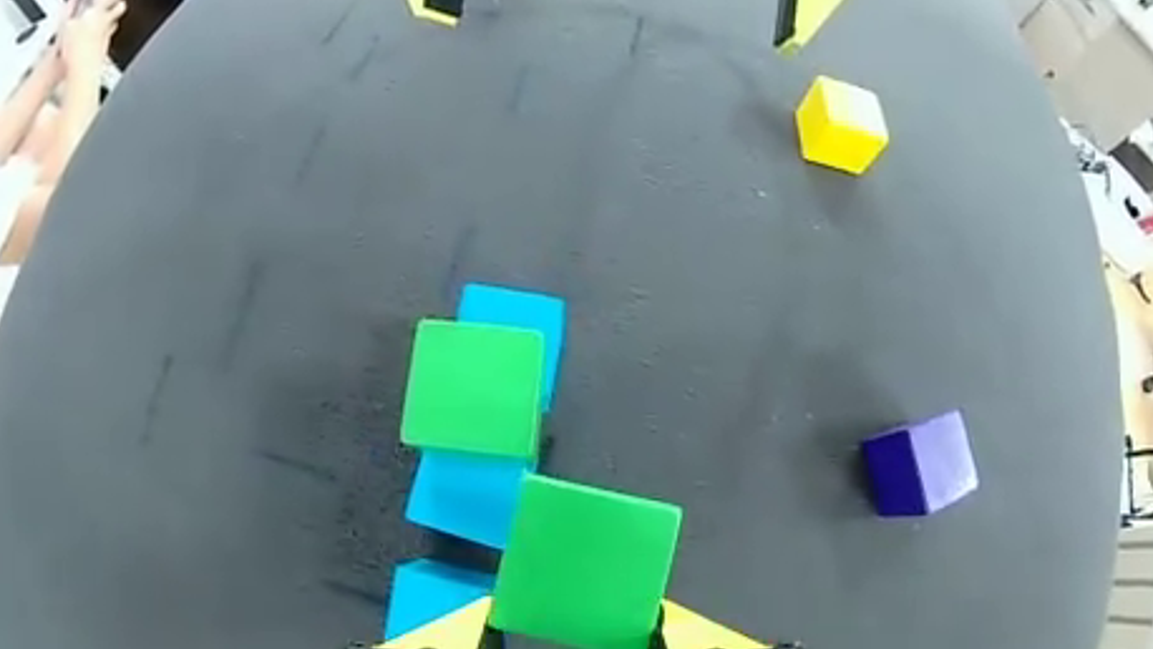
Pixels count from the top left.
For a 40mm opening, is the green cube near x=587, y=557 narrow enough? Answer yes or no.
=> yes
